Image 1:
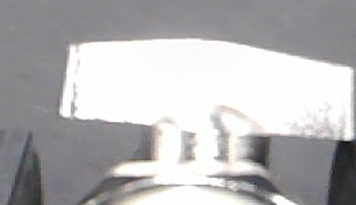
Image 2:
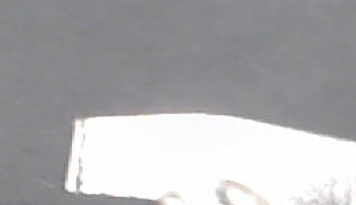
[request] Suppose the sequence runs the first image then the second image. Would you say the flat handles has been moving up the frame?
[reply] No
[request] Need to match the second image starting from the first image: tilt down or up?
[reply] Up
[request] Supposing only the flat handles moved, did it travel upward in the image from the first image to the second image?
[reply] No
